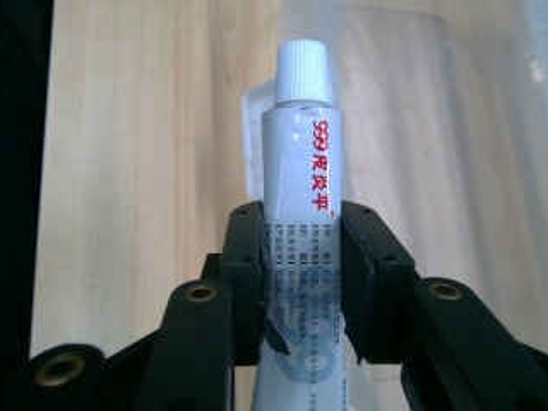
Q: What is the distance between the camera and point (35, 187) (millimetres)?
A: ~236 mm.
Q: Point to a small white tube.
A: (302, 172)
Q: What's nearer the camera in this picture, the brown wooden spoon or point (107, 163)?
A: Brown wooden spoon not visible.
Q: dist point (310, 381) to point (420, 309) (millimetres)?
A: ~40 mm.
